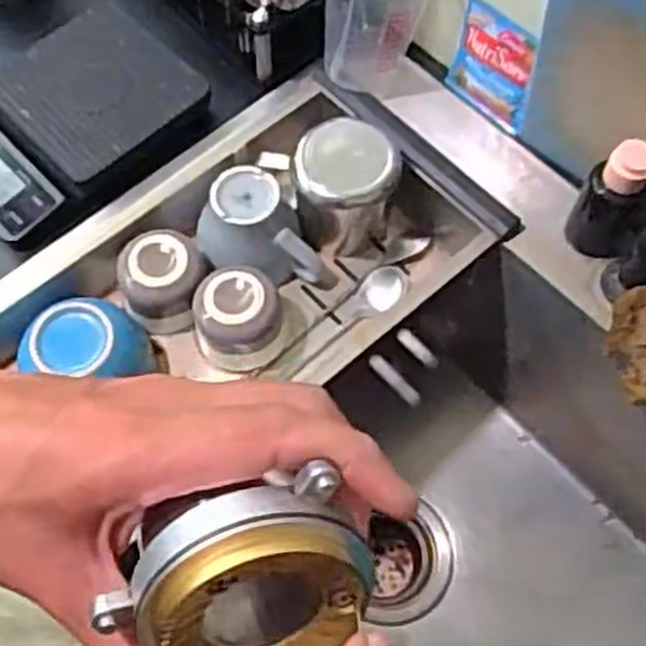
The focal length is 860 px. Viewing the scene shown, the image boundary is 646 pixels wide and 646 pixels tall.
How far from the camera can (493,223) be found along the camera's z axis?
2.046 ft

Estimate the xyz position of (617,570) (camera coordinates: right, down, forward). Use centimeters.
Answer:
(23.8, 20.0, 71.5)

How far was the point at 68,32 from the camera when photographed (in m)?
0.678

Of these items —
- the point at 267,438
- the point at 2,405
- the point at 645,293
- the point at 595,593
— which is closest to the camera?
the point at 267,438

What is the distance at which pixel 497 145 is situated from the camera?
2.208 ft

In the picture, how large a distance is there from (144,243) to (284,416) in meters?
0.389

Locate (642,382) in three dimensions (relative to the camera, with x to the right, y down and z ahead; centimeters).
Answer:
(20.8, 3.9, 57.4)

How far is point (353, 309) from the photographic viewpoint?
652 mm

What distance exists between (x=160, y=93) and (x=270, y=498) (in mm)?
469

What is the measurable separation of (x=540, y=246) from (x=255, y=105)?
0.810ft

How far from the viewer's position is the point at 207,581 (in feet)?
0.776

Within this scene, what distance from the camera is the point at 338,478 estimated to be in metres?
0.248

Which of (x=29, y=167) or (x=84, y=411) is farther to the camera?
(x=29, y=167)

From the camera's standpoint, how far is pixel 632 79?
1.724 ft

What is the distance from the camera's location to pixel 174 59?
0.650m

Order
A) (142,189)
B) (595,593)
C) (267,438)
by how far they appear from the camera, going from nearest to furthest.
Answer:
(267,438)
(142,189)
(595,593)

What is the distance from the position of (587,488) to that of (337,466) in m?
0.557

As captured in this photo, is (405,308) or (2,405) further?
(405,308)

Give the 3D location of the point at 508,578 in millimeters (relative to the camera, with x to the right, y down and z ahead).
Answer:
(152, 210, 724)

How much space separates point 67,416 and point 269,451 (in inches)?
2.62

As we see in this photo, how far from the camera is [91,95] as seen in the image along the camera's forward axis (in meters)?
0.650

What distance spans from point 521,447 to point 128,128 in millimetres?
428

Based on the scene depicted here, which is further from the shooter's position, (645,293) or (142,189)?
(142,189)
